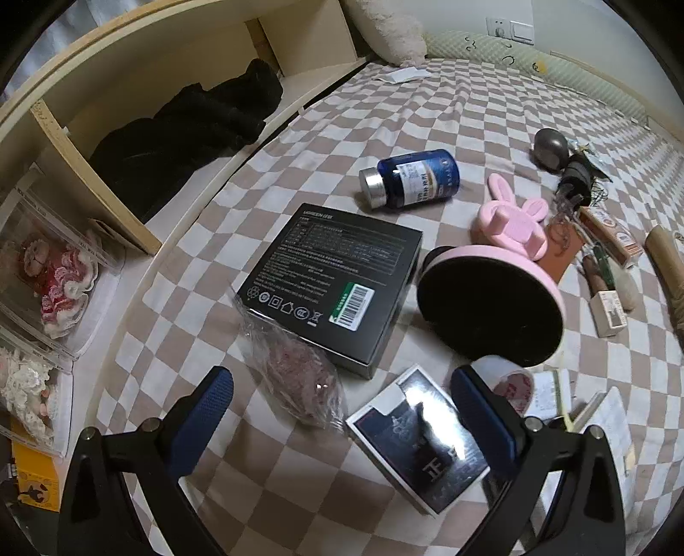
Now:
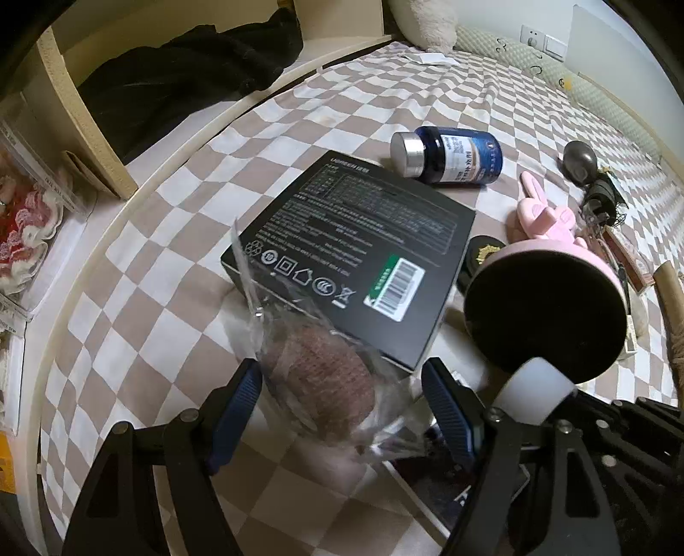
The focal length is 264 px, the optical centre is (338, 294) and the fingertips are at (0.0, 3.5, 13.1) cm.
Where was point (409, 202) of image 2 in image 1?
[363, 237]
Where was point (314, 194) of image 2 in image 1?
[292, 245]
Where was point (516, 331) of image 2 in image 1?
[464, 325]
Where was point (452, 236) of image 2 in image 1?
[398, 258]
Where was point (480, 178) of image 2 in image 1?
[441, 193]
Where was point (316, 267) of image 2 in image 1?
[295, 300]
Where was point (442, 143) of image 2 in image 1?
[398, 173]
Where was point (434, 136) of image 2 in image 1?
[392, 167]
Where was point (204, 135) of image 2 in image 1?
[210, 191]
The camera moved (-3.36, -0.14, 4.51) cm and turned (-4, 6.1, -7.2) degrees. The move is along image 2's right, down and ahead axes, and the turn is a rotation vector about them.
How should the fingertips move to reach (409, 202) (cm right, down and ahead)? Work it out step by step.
Match in image 1: (363, 237)
Lens distortion: small
Without the rotation = (363, 237) rotated by (4, -6.1, 7.2) degrees = (343, 220)
Shift in x = 343 - 409 = -66 px
Pixels from centre = 343 - 338 = 5 px
Depth = (focal length * move right - pixels from centre * move ahead) / shift = (264 * (-3.36) - 5 * 4.51) / (-66) = (-887.04 - 22.55) / (-66) = -909.59 / (-66) = 13.8 cm
Right of the camera ≈ 4.0 cm
Down from the camera ≈ -5.2 cm
Offset = (right, down, depth) - fingertips = (4.0, -5.2, 13.8) - (0.0, 3.5, 13.1) = (4.0, -8.7, 0.7) cm
Between the fingers? no
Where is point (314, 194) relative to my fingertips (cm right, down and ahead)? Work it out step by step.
Match in image 1: (292, 245)
Lens distortion: small
Without the rotation = (292, 245) rotated by (4, -6.1, 7.2) degrees = (269, 217)
Shift in x = 269 - 314 = -45 px
Pixels from centre = 269 - 338 = -69 px
Depth = (focal length * move right - pixels from centre * move ahead) / shift = (264 * (-3.36) - (-69) * 4.51) / (-45) = (-887.04 - (-311.19)) / (-45) = -575.85 / (-45) = 12.8 cm
Right of the camera ≈ -1.2 cm
Down from the camera ≈ -5.1 cm
Offset = (right, down, depth) - fingertips = (-1.2, -5.1, 12.8) - (0.0, 3.5, 13.1) = (-1.2, -8.6, -0.3) cm
Between the fingers? no
